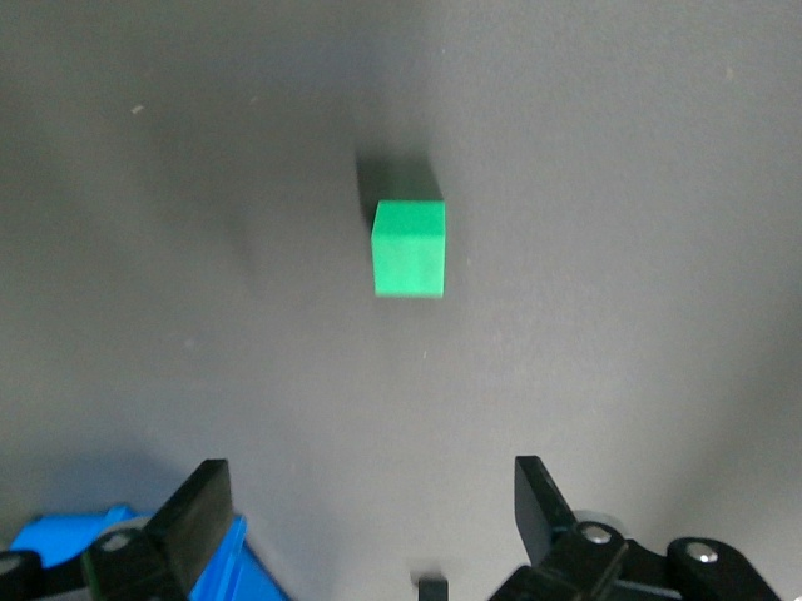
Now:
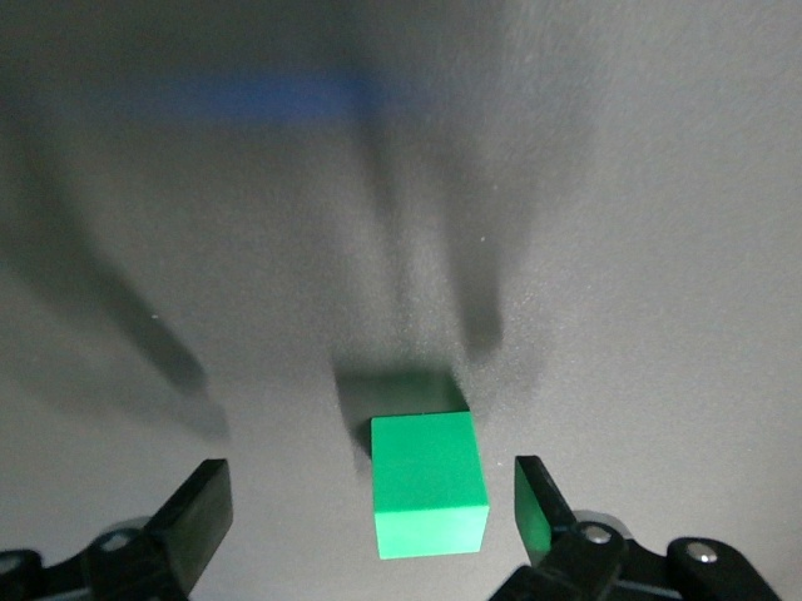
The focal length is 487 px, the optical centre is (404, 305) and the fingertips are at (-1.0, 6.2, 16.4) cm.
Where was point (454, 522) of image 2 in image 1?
[424, 256]
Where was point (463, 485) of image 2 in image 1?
[431, 229]
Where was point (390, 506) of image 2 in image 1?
[382, 234]
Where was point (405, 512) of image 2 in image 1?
[392, 237]
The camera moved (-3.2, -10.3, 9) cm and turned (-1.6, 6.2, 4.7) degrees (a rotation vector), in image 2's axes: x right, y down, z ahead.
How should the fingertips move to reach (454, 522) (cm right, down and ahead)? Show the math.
Match in image 1: (424, 256)
Lens distortion: small
With the camera's turn undone = (424, 256) rotated by (1.6, -6.2, -4.7) degrees = (367, 243)
Parallax in y = 243 - 522 = -279 px
Pixels from centre = 243 - 305 = -62 px
Depth = (focal length × move down - pixels from centre × move ahead) / parallax = (487 × (-10.3) - (-62) × 9) / (-279) = (-5016.1 - (-558)) / (-279) = -4458.1 / (-279) = 16.0 cm
Right of the camera = (x - centre x) × depth / focal length = (454 - 404) × 16.0 / 487 = 1.6 cm
Down from the camera = (y - centre y) × depth / focal length = (522 - 305) × 16.0 / 487 = 7.1 cm
Offset = (right, down, depth) - fingertips = (1.6, 7.1, 16.0) - (-1.0, 6.2, 16.4) = (2.6, 0.9, -0.4) cm
Would the fingertips close on that exact spot? maybe
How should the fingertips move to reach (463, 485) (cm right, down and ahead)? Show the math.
Match in image 1: (431, 229)
Lens distortion: small
With the camera's turn undone = (431, 229) rotated by (1.6, -6.2, -4.7) degrees = (371, 215)
Parallax in y = 215 - 485 = -270 px
Pixels from centre = 215 - 305 = -90 px
Depth = (focal length × move down - pixels from centre × move ahead) / parallax = (487 × (-10.3) - (-90) × 9) / (-270) = (-5016.1 - (-810)) / (-270) = -4206.1 / (-270) = 15.6 cm
Right of the camera = (x - centre x) × depth / focal length = (463 - 404) × 15.6 / 487 = 1.9 cm
Down from the camera = (y - centre y) × depth / focal length = (485 - 305) × 15.6 / 487 = 5.8 cm
Offset = (right, down, depth) - fingertips = (1.9, 5.8, 15.6) - (-1.0, 6.2, 16.4) = (2.9, -0.4, -0.8) cm
Would the fingertips close on that exact spot? maybe
